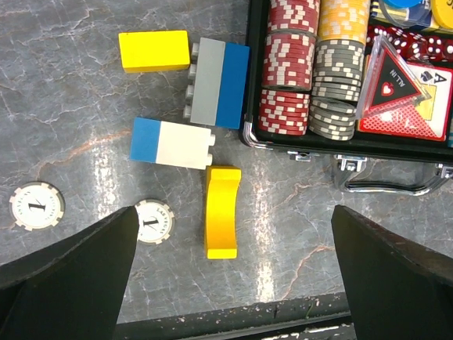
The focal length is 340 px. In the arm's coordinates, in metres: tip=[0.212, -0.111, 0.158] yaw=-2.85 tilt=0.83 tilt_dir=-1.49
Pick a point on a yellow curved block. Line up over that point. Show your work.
Yellow curved block: pixel (223, 175)
Spot straight below the gripper: (198, 181)
Offset right in the picture ~ 0.017 m
Offset up in the picture ~ 0.007 m
Picture right, in the arm's axes = (cos(yaw), sin(yaw)) = (cos(-2.85), sin(-2.85)) = (-0.958, -0.287)
Picture up, in the arm's axes = (-sin(yaw), cos(yaw)) = (0.287, -0.958)
Move = offset right * picture right + offset up * picture up = 0.017 * (-0.958, -0.287) + 0.007 * (0.287, -0.958) = (-0.014, -0.012) m
Target = tip + move = (0.212, -0.111) + (-0.014, -0.012) = (0.198, -0.123) m
Distance to move = sqrt((-0.014)**2 + (-0.012)**2) = 0.018 m
Lined up before the move (within 0.02 m)? 0.018 < 0.02, so yes
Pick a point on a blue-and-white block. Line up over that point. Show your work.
Blue-and-white block: pixel (168, 143)
Spot straight below the gripper: (198, 181)
Offset right in the picture ~ -0.026 m
Offset up in the picture ~ 0.032 m
Picture right, in the arm's axes = (cos(yaw), sin(yaw)) = (cos(-2.85), sin(-2.85)) = (-0.958, -0.287)
Picture up, in the arm's axes = (-sin(yaw), cos(yaw)) = (0.287, -0.958)
Move = offset right * picture right + offset up * picture up = -0.026 * (-0.958, -0.287) + 0.032 * (0.287, -0.958) = (0.034, -0.023) m
Target = tip + move = (0.212, -0.111) + (0.034, -0.023) = (0.246, -0.134) m
Distance to move = sqrt(0.034**2 + (-0.023)**2) = 0.041 m
Lined up before the move (within 0.02 m)? 0.041 >= 0.02, so no
